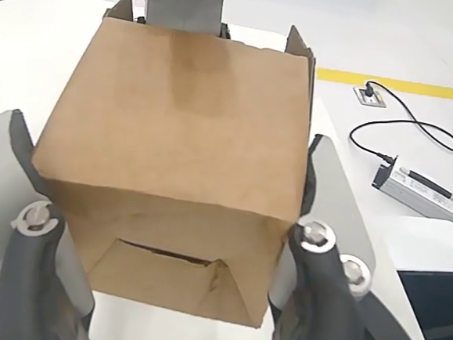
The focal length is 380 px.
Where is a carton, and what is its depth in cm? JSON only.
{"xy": [188, 129], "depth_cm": 11.5}
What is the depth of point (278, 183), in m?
0.106
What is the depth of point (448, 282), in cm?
63.6
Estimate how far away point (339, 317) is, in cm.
7.5
